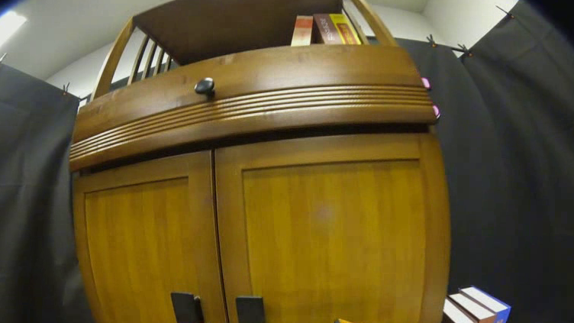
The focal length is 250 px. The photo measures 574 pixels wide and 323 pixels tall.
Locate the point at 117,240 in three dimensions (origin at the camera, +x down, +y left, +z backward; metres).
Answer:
(0.084, 0.175, -0.195)

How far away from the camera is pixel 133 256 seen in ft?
0.622

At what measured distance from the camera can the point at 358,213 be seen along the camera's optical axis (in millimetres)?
185

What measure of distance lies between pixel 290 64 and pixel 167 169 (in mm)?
158

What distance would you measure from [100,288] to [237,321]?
0.177 meters

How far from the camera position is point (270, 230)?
0.612ft

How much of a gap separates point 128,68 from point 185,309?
0.953 m

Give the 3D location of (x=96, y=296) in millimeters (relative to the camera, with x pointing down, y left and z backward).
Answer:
(169, 228, -181)

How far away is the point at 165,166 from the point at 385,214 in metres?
0.197

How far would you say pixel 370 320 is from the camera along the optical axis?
15.9cm

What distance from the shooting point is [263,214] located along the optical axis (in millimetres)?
190

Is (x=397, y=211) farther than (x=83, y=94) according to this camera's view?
No

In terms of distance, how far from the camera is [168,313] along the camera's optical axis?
172 millimetres

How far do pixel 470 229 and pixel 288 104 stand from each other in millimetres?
630

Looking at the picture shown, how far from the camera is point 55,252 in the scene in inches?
17.02

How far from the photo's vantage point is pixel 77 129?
0.224 m

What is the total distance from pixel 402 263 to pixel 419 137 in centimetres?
12.3

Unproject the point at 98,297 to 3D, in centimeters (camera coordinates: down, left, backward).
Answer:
(16.9, 22.5, -18.1)

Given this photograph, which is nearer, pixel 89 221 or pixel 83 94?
pixel 89 221

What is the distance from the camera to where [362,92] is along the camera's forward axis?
20.2 centimetres
